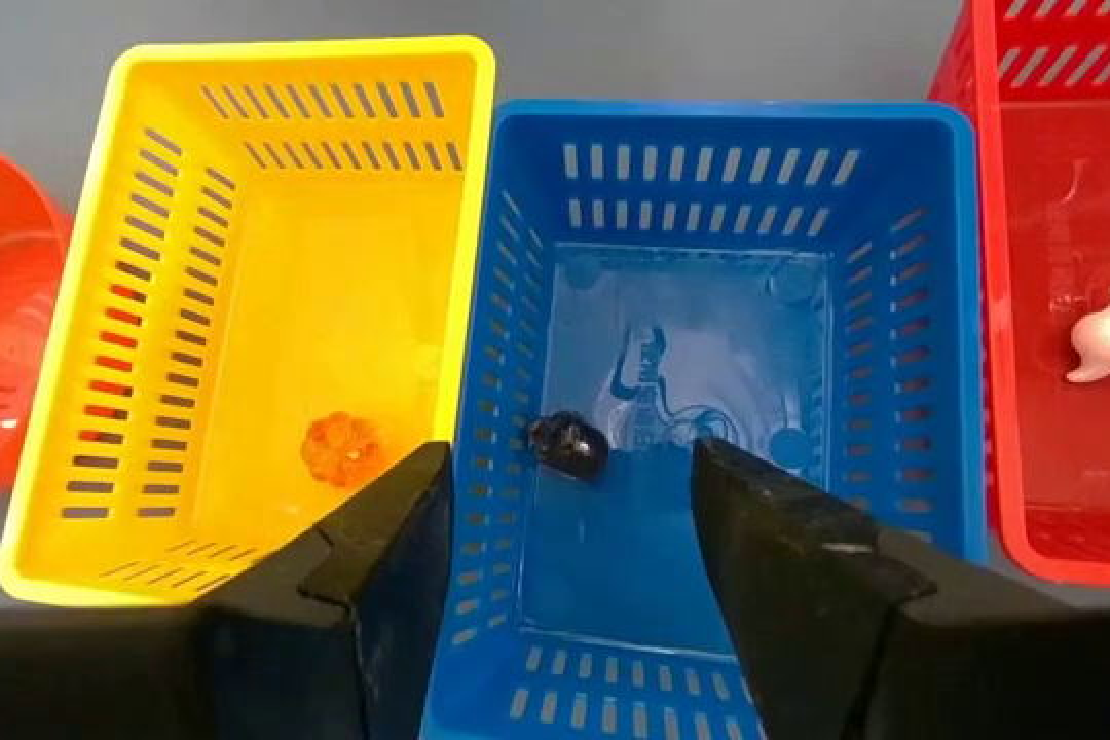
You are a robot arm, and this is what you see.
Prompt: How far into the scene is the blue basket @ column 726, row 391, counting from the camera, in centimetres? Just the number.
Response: 20.0

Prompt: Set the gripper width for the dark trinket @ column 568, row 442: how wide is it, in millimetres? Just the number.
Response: 16

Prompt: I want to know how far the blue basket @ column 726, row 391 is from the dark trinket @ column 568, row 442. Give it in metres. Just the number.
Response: 0.051

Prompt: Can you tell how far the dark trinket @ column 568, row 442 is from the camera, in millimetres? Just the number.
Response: 191

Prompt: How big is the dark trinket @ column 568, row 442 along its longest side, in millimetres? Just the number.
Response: 25

